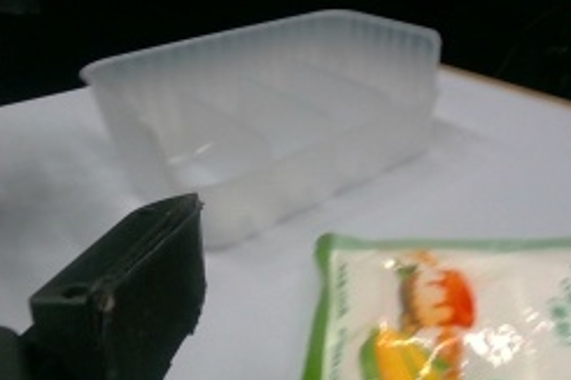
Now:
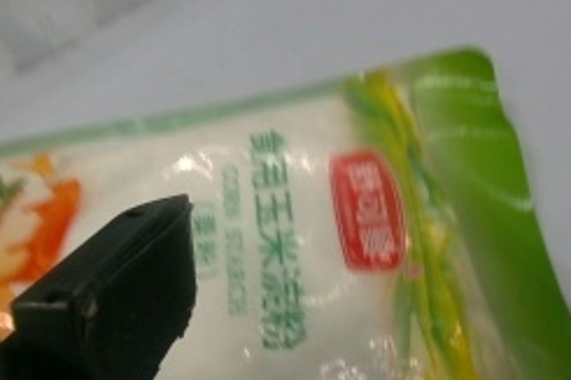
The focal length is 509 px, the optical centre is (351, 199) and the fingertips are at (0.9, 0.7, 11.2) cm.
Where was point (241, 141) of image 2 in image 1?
[566, 265]
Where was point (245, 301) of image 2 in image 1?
out of view
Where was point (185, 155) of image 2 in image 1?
[531, 267]
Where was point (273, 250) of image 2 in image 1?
out of view
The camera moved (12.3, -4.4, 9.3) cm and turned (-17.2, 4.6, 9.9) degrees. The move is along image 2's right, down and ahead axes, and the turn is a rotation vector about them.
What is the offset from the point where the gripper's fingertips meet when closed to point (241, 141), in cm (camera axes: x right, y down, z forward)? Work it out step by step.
In image 1: (566, 265)
Lens distortion: small
Without the rotation = (566, 265) rotated by (17.2, -4.6, -9.9) degrees = (517, 78)
Parallax in x = 517 - 241 = 276 px
Pixels from centre = 517 - 351 = 166 px
Depth = (focal length * move right - pixels from centre * move ahead) / parallax = (509 * 12.3 - 166 * 9.3) / 276 = (6260.7 - 1543.8) / 276 = 4716.9 / 276 = 17.1 cm
Right of the camera = (x - centre x) * depth / focal length = (241 - 351) * 17.1 / 509 = -3.7 cm
Down from the camera = (y - centre y) * depth / focal length = (141 - 199) * 17.1 / 509 = -1.9 cm
Offset = (right, down, depth) - fingertips = (-3.7, -1.9, 17.1) - (0.9, 0.7, 11.2) = (-4.6, -2.6, 5.9) cm
Would the fingertips close on that exact spot? no
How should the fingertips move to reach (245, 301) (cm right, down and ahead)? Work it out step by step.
In image 1: out of view, so can't triangulate
Depth: about 13.9 cm
Right of the camera = (x - centre x) * depth / focal length = (245 - 351) * 13.9 / 509 = -2.9 cm
Down from the camera = (y - centre y) * depth / focal length = (301 - 199) * 13.9 / 509 = 2.8 cm
Offset = (right, down, depth) - fingertips = (-2.9, 2.8, 13.9) - (0.9, 0.7, 11.2) = (-3.8, 2.1, 2.7) cm
Would the fingertips close on that exact spot? no
